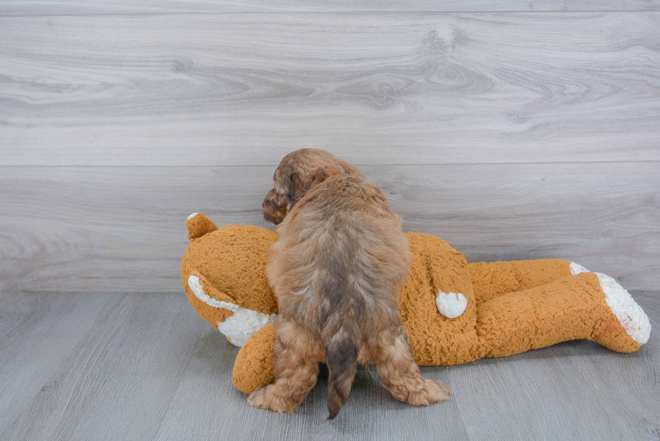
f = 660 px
1. Give me a length estimate for the stuffed teddy bear.
Options: 660mm | 361mm
660mm
2. Estimate depth: the stuffed teddy bear.
Options: 943mm | 2023mm
943mm
